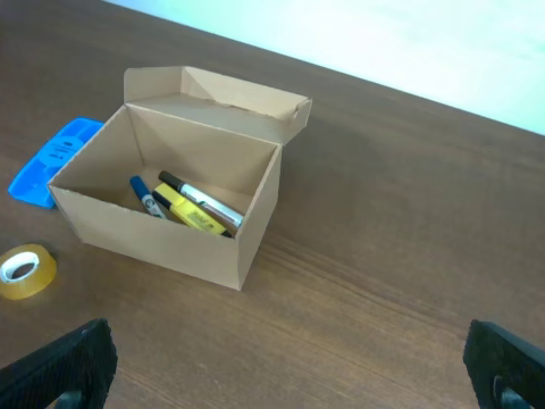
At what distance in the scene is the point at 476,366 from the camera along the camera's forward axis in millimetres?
88

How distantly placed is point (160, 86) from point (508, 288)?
1.656ft

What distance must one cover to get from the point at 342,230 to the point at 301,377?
7.19 inches

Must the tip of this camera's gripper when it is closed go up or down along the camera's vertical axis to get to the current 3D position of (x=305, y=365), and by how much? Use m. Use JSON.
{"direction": "down", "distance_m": 0.123}

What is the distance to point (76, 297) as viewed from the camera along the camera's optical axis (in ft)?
1.292

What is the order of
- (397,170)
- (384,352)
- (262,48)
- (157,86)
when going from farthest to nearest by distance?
(262,48), (397,170), (157,86), (384,352)

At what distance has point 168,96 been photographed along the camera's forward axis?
50.8 centimetres

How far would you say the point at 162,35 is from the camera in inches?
28.75

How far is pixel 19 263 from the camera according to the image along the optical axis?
40.1 cm

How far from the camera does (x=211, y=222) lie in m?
0.441

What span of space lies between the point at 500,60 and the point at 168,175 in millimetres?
532

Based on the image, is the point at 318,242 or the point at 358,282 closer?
the point at 358,282

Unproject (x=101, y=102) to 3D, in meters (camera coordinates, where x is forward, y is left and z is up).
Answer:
(0.592, 0.268, 0.160)

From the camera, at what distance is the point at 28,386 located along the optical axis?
0.221 ft

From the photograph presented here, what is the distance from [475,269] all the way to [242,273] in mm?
280

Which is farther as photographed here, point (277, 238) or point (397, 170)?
point (397, 170)

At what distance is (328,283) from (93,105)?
454 millimetres

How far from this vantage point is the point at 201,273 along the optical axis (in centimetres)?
40.0

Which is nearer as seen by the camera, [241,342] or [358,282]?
[241,342]

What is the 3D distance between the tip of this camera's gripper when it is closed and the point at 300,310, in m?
0.309

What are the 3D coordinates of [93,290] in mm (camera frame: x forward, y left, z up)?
(399, 188, -91)

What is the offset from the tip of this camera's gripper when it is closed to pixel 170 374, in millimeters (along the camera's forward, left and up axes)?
(255, 100, -125)

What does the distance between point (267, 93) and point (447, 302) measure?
0.356 m

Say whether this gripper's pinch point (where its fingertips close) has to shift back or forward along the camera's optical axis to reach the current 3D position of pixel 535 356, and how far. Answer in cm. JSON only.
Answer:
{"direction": "back", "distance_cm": 2.6}

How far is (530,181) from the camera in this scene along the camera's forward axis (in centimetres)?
53.0

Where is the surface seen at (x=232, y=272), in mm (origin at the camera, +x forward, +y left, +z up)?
(377, 40, -68)

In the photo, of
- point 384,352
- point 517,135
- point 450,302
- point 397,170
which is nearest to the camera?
point 384,352
